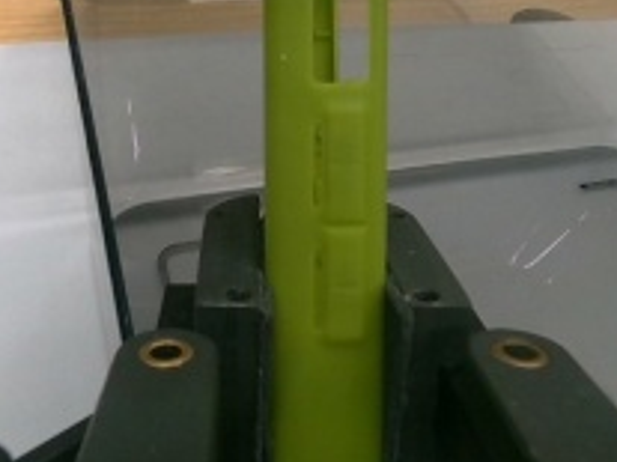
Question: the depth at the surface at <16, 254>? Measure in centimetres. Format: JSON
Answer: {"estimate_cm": 19.3}

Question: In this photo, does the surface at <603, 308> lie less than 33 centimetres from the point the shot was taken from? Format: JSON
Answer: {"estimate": true}

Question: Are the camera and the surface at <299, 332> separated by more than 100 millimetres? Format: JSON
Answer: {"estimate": false}

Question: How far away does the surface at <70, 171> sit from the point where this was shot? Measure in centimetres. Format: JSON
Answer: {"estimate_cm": 21.5}

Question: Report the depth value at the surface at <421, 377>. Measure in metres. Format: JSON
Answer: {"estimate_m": 0.070}

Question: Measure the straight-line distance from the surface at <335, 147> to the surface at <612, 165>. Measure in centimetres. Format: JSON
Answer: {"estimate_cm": 23.7}

